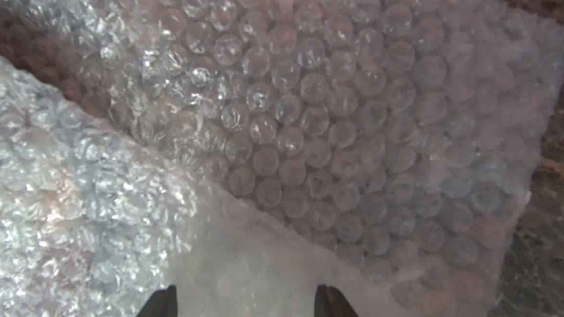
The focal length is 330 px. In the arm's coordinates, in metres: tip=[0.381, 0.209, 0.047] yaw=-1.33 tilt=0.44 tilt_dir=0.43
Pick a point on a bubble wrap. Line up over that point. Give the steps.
Bubble wrap: at (330, 80)
Spot straight below the gripper: (249, 260)
Offset right in the picture ~ 0.029 m
Offset up in the picture ~ 0.063 m
Picture right, in the arm's axes = (cos(yaw), sin(yaw)) = (cos(-1.33), sin(-1.33)) = (0.238, -0.971)
Picture up, in the arm's axes = (-sin(yaw), cos(yaw)) = (0.971, 0.238)
Move = offset right * picture right + offset up * picture up = 0.029 * (0.238, -0.971) + 0.063 * (0.971, 0.238) = (0.068, -0.013) m
Goal = tip + move = (0.381, 0.209) + (0.068, -0.013) = (0.449, 0.196) m
Length of the move = sqrt(0.068**2 + (-0.013)**2) = 0.069 m
Already lined up (within 0.02 m)? 0.069 >= 0.02, so no
